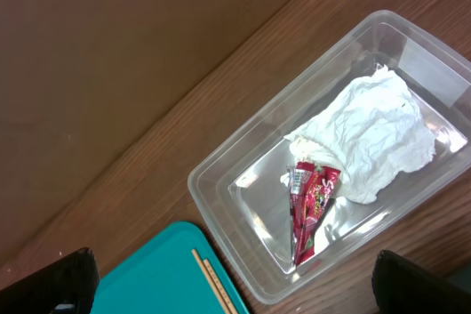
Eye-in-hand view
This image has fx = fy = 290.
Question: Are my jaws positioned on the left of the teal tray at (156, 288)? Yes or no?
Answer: No

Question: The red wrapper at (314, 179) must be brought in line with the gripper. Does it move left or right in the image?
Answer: left

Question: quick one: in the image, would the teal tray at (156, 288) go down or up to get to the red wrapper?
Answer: up

